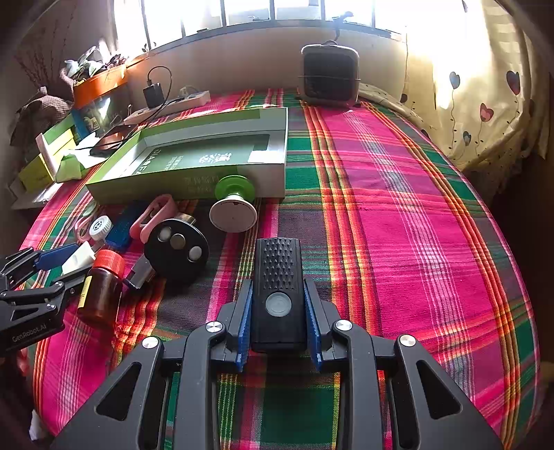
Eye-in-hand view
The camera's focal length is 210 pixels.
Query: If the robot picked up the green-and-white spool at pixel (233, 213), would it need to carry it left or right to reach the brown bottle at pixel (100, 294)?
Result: Left.
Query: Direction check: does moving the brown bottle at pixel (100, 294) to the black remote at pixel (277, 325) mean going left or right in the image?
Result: Right.
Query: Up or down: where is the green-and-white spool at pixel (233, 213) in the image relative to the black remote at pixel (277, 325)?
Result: Up.
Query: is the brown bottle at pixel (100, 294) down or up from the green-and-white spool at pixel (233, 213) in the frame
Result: Down.
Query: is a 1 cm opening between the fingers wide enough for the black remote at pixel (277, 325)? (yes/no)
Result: No.
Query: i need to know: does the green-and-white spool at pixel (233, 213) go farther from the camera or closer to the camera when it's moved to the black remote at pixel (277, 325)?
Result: Closer.
